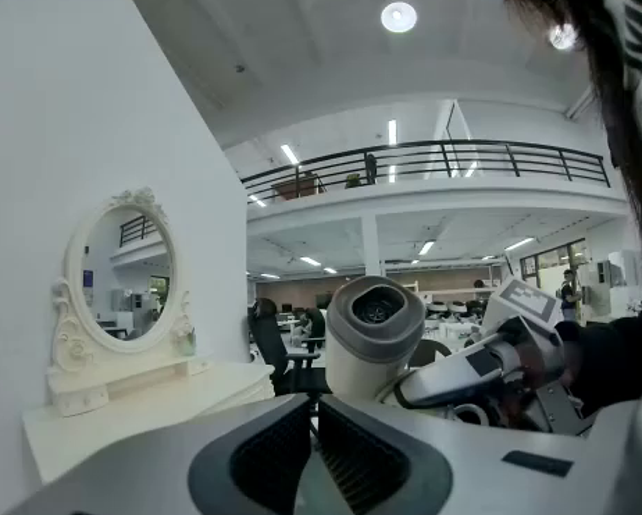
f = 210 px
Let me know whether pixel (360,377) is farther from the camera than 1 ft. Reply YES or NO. NO
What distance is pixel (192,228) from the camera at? about 3 ft
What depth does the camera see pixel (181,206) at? about 3 ft
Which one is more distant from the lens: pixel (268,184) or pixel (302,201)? pixel (268,184)
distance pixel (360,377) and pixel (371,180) about 12 ft
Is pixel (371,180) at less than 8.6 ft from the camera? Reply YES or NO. NO
